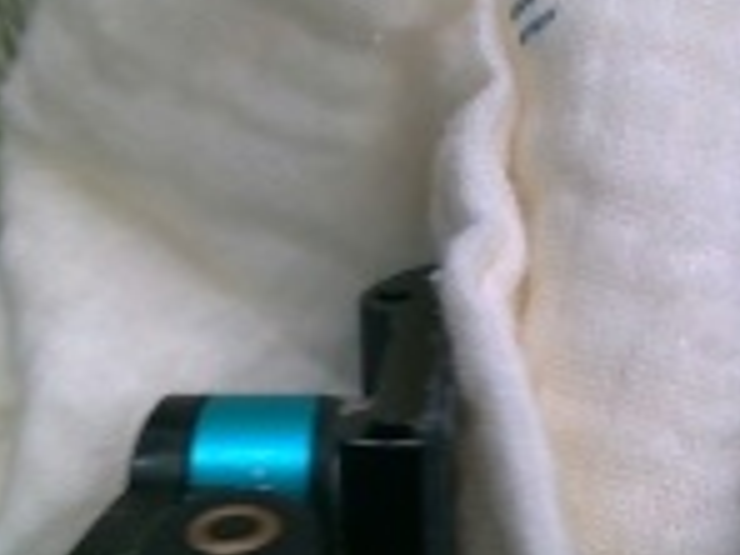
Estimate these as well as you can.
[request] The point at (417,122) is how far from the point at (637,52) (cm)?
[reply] 2.4 centimeters
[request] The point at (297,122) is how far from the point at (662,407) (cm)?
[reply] 5.3 centimeters
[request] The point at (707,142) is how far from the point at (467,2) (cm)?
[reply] 2.6 centimeters
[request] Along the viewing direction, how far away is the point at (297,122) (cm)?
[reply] 11.9 centimeters
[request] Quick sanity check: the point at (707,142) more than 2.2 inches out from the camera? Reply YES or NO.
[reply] YES
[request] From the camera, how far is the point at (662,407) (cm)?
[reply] 8.8 centimeters
